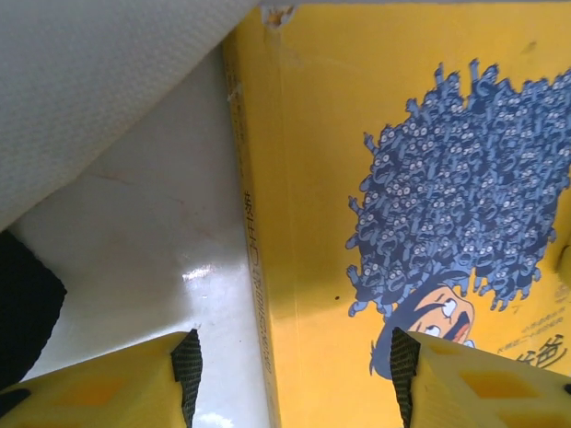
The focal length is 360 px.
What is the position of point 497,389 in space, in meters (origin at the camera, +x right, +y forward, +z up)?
(0.041, 0.069, -0.034)

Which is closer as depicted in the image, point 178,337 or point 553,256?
point 178,337

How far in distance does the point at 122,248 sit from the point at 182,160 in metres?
0.026

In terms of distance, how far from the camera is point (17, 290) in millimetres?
79

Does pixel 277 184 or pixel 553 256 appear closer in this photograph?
pixel 277 184

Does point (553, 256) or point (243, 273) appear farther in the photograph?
point (553, 256)

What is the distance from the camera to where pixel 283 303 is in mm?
100

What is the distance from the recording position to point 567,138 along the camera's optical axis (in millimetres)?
120

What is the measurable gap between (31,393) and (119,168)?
0.046 m

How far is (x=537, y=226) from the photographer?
0.425ft

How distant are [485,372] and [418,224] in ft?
0.156

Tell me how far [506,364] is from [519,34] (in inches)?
3.51

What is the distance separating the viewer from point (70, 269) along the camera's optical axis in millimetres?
85

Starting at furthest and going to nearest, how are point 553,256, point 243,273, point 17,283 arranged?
point 553,256
point 243,273
point 17,283

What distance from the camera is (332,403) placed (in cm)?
12.0

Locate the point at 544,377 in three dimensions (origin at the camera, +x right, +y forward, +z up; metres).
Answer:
(0.047, 0.065, -0.030)

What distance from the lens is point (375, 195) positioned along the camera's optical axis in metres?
0.099

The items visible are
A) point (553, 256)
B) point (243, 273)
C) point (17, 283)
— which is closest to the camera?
point (17, 283)

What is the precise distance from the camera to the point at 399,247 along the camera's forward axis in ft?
0.356

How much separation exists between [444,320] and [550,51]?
9.2cm

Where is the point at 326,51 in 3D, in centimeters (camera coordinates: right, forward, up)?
(0.9, 8.1, 3.7)

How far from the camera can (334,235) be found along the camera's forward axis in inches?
3.86

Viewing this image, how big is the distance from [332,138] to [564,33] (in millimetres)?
83
